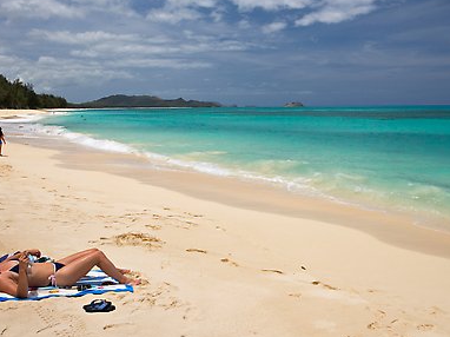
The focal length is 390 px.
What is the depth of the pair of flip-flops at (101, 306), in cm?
419.5
